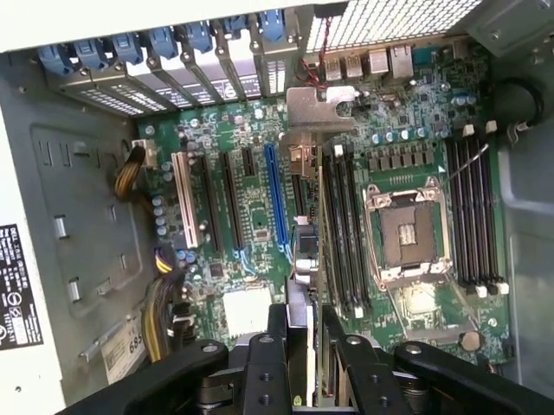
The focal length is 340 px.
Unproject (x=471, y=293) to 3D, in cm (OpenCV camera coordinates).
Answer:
(18.2, 7.7, 31.5)

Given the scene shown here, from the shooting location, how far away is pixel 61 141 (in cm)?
20.8

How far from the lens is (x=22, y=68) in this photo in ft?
0.596

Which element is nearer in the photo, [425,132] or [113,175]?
[113,175]

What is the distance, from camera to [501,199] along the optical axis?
0.312 metres

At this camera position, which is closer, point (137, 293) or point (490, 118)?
point (137, 293)

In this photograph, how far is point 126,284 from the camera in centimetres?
26.3

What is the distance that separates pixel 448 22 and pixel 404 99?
73 mm

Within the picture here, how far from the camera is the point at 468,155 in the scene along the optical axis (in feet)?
1.005

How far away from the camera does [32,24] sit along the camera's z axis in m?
0.153

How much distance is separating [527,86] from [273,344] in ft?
0.927

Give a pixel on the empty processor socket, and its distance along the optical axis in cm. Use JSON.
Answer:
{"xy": [408, 233], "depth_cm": 31.5}

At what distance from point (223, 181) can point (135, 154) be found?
8.0 cm

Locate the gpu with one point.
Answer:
[314, 224]

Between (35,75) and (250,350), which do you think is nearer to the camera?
(250,350)

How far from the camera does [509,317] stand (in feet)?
1.062

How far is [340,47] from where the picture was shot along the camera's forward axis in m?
0.264

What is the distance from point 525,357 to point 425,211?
164 mm

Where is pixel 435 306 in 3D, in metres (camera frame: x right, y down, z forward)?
(0.152, 0.091, 0.323)
